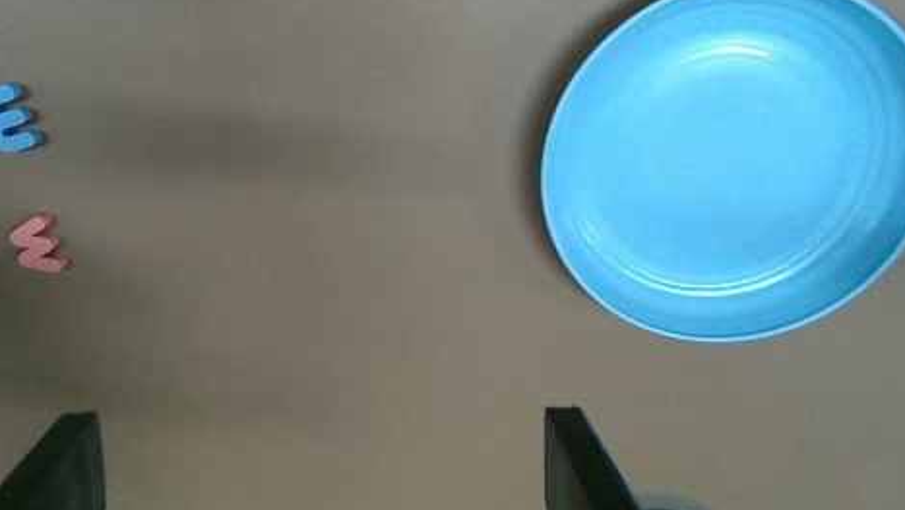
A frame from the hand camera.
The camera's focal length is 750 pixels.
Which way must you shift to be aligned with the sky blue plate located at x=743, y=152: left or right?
right
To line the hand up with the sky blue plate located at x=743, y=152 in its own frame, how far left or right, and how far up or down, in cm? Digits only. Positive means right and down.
(20.9, -2.9)
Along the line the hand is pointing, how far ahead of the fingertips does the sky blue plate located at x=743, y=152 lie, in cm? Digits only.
23.6
